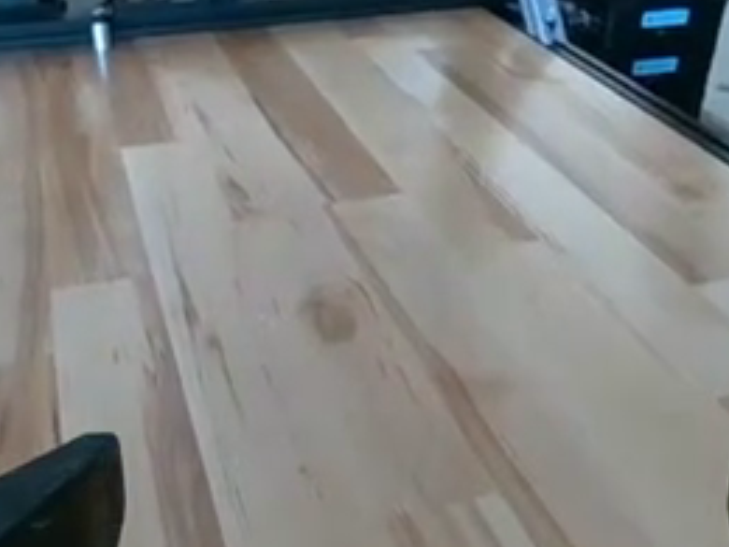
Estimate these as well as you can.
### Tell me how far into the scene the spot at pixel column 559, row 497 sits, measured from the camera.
about 11.4 inches

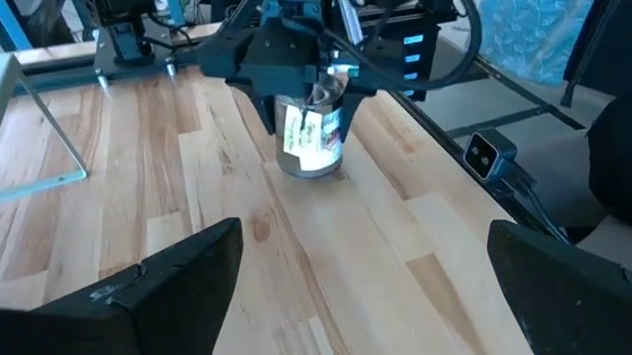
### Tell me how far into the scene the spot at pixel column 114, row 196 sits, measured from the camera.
about 17.0 inches

